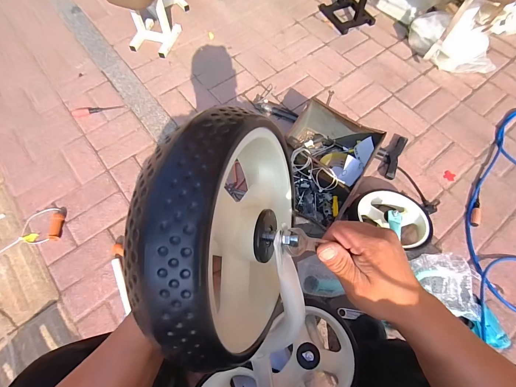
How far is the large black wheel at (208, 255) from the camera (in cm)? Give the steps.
Edge pixels: (233, 106), (186, 369)
Actual span ≈ 24.5 cm
Span in pixels = √((233 - 186)² + (369 - 106)²) = 267 px
Focal length ≈ 270 px
Depth = focal length × actual span / span in pixels = 270 × 24.5 / 267 = 24.8 cm
